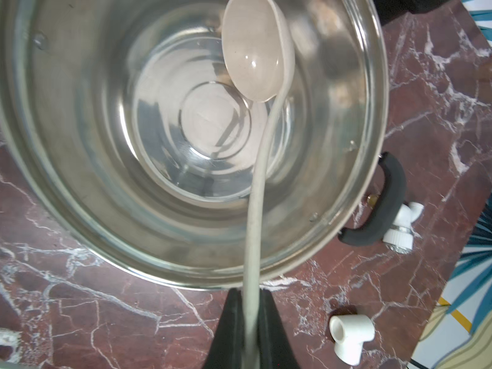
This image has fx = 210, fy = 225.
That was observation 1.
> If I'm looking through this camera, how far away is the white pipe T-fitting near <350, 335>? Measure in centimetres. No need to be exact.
31
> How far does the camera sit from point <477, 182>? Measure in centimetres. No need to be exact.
39
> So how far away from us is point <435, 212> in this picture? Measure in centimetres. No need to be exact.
37
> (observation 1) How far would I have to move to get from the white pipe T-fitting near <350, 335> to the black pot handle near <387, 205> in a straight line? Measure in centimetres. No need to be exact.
24
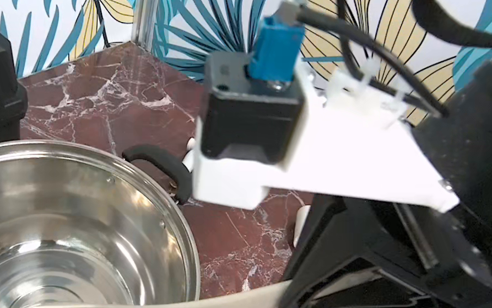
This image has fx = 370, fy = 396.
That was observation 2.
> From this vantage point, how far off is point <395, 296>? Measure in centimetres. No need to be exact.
19
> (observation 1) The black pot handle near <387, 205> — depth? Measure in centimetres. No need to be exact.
18
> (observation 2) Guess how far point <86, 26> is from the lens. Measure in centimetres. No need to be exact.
74
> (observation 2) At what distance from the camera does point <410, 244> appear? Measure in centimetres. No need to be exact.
16
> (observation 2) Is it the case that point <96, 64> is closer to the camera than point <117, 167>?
No.
